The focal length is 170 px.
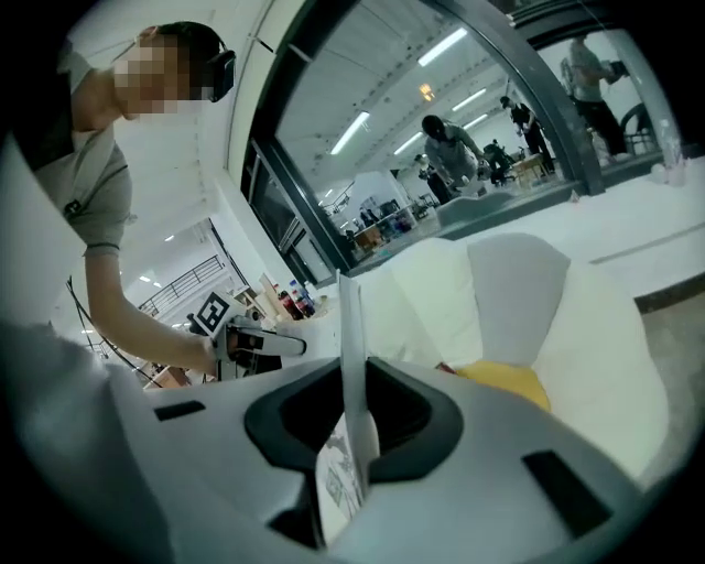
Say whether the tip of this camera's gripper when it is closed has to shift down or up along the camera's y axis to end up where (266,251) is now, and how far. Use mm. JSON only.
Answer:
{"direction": "up", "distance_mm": 405}

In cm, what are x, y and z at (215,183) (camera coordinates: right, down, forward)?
(-200.8, -134.4, 171.6)

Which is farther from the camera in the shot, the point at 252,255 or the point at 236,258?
the point at 236,258

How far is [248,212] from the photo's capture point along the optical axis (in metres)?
1.896

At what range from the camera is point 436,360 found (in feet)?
1.398

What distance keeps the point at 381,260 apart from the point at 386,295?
0.698 meters

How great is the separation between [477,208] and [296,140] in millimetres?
3327

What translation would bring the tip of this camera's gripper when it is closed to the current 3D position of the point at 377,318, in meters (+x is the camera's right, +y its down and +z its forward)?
(0.063, 0.065, 0.370)

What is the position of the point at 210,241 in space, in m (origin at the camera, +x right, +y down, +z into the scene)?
(-6.811, -1.717, 6.123)

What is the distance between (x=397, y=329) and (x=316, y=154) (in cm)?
440.6

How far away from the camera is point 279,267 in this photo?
2.048m

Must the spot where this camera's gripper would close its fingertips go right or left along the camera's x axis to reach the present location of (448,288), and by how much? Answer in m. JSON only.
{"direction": "right", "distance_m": 0.252}

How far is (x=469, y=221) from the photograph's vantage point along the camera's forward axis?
0.676m

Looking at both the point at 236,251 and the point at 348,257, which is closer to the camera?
the point at 348,257

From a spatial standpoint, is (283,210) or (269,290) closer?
(283,210)

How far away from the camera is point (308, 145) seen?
9.509ft

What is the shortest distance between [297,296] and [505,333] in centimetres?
81.4

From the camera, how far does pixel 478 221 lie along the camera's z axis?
64.2 centimetres

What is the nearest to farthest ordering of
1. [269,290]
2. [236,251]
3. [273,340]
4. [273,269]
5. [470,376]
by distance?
[273,340], [470,376], [273,269], [269,290], [236,251]

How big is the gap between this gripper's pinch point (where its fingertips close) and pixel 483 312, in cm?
42.1

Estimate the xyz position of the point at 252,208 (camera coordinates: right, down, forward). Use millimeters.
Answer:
(-1425, -950, 1934)

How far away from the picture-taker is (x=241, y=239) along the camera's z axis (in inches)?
83.03

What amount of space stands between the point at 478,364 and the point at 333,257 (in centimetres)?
129.4

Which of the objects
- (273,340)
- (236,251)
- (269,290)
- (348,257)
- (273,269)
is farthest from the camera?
(236,251)

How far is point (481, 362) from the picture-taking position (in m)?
0.348

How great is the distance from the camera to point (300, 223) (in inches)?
58.28

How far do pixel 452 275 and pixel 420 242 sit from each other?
13.7 cm
